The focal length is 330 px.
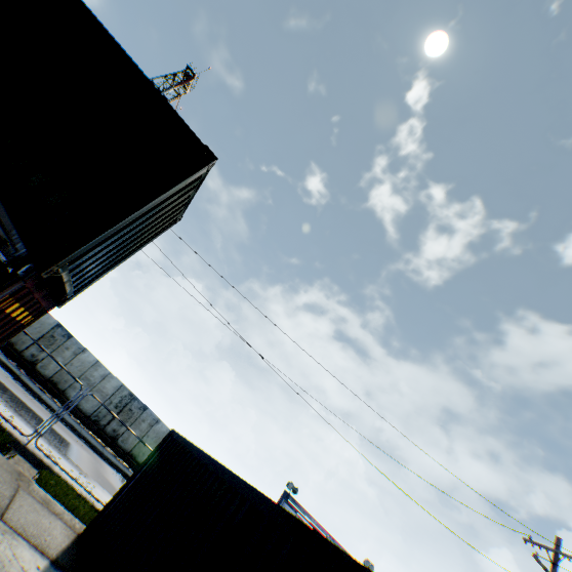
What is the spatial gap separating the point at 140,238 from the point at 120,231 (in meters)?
1.36

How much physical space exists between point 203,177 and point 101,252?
2.08 m

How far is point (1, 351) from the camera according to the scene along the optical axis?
19.9 m

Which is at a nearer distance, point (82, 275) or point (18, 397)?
point (82, 275)

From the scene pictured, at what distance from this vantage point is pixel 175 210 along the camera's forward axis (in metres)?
6.24

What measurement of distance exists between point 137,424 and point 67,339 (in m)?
7.75

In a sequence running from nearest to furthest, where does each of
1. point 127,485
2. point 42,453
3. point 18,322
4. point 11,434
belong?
point 18,322
point 127,485
point 11,434
point 42,453

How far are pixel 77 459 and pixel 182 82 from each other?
44.1 meters

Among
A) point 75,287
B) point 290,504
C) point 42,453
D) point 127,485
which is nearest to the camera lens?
point 75,287

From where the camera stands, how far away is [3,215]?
243cm

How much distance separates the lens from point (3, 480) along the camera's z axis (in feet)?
22.9

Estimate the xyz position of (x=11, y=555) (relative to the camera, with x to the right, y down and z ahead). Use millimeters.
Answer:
(-4507, 4355, 5240)

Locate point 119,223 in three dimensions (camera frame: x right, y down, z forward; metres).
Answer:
(-2.25, -0.84, 4.22)

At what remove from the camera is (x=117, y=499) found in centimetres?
834

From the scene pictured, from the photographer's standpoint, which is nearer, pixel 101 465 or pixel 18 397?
pixel 18 397

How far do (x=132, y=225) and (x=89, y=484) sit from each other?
11.9 m

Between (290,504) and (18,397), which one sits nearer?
(18,397)

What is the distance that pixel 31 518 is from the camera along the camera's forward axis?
666 cm

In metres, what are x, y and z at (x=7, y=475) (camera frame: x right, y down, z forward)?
(-6.46, 4.32, 7.34)

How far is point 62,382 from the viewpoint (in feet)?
70.1

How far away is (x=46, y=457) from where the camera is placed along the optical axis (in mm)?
10478

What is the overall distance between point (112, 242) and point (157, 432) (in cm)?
2303

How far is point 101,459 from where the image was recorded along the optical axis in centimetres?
1871
